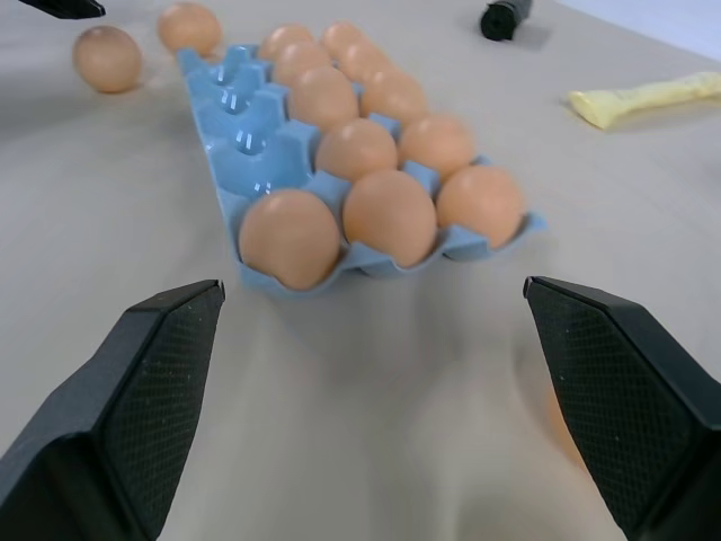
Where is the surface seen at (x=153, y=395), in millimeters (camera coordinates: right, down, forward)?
(-30, 19, 67)

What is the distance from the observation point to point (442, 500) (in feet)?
0.409

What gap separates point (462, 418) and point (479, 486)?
2.3 centimetres

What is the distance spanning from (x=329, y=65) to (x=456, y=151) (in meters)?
0.098

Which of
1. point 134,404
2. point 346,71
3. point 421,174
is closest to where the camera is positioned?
point 134,404

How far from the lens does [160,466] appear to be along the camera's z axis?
68 mm

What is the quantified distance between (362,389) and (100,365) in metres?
0.101

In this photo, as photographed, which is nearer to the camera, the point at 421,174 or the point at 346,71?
the point at 421,174

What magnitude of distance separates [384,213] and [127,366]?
119mm

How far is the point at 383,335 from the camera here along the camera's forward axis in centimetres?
16.9

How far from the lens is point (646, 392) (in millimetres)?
64

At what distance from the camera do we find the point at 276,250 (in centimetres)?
15.6

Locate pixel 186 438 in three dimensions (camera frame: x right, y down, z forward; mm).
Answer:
(-30, 30, 79)

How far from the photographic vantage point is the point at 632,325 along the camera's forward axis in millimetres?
71

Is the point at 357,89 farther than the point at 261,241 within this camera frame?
Yes

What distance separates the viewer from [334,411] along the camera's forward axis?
0.477ft

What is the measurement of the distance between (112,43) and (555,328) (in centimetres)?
30.3

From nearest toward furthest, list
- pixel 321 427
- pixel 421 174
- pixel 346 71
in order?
1. pixel 321 427
2. pixel 421 174
3. pixel 346 71

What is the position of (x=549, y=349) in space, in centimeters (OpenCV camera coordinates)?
(4.2, 1.7, 9.5)

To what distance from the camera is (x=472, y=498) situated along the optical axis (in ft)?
0.408

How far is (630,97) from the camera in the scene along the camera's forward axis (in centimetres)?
32.3

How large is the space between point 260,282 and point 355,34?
8.38 inches
